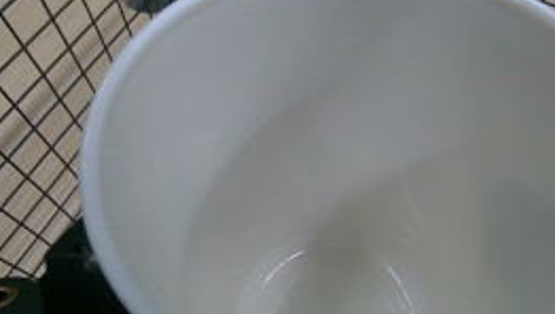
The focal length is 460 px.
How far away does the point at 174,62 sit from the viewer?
8.3cm

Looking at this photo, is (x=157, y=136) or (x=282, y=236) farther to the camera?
(x=282, y=236)

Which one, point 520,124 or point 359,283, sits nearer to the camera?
point 520,124

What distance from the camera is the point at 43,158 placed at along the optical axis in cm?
21.5

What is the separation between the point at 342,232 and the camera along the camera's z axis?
0.141 m

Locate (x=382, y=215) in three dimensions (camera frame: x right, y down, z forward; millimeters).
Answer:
(30, 17, 131)

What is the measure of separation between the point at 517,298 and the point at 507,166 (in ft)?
0.085

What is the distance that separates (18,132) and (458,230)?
226mm

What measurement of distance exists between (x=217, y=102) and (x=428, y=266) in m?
0.073

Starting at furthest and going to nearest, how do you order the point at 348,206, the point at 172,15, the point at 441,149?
the point at 348,206
the point at 441,149
the point at 172,15

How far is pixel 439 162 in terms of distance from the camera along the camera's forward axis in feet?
0.352

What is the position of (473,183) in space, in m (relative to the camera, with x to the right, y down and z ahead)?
(0.043, 0.006, 0.099)

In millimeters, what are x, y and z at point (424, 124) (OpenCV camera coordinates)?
(34, -8, 104)

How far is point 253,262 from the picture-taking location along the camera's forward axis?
13.4cm

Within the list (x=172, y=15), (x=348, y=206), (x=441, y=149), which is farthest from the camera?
(x=348, y=206)

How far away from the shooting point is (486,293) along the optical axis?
0.313 ft

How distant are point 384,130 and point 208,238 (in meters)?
0.049

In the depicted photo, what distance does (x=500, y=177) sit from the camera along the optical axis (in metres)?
0.094

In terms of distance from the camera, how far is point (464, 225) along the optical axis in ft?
0.345

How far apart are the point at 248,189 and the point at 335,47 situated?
0.042 metres

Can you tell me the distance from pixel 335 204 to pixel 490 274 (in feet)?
0.162

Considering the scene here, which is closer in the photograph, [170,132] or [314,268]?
[170,132]

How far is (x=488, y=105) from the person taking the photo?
0.303ft
